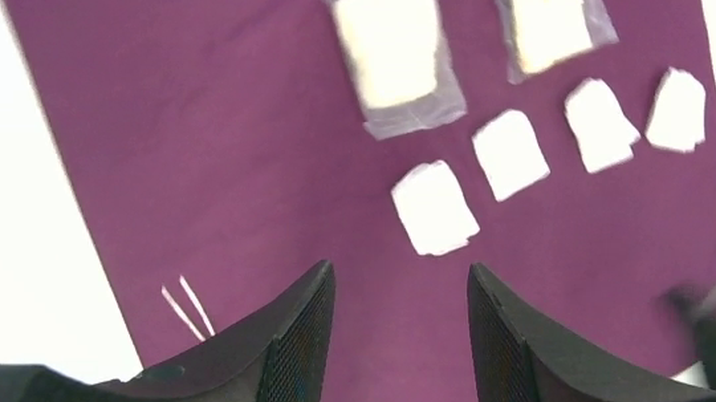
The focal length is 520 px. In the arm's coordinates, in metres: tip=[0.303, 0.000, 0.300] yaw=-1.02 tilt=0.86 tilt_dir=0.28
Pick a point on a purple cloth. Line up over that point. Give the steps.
Purple cloth: at (170, 13)
Spot straight below the gripper: (295, 209)
Offset right in the image ~ -0.093 m
Offset up in the image ~ 0.147 m
Image right, in the arm's axes = (cos(yaw), sin(yaw)) = (cos(-1.02), sin(-1.02)) = (0.523, -0.852)
Image up, in the arm's axes = (-sin(yaw), cos(yaw)) = (0.852, 0.523)
Move = offset right * image right + offset up * image up = -0.093 * (0.523, -0.852) + 0.147 * (0.852, 0.523) = (0.077, 0.156) m
Goal = tip + move = (0.303, 0.000) + (0.077, 0.156) = (0.380, 0.156) m
Distance to move = sqrt(0.077**2 + 0.156**2) = 0.174 m
Lined up already (within 0.02 m)? 0.174 >= 0.02, so no
